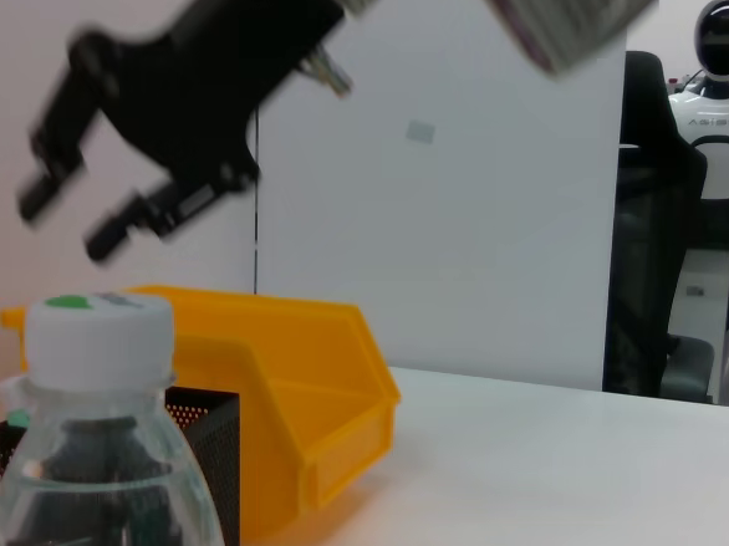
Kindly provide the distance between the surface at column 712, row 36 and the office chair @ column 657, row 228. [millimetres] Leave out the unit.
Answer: 769
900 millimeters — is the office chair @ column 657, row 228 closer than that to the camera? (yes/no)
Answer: no
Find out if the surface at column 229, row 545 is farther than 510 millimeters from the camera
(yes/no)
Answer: no
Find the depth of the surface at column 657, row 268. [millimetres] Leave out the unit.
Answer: 1436
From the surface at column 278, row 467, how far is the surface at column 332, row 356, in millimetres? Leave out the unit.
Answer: 130
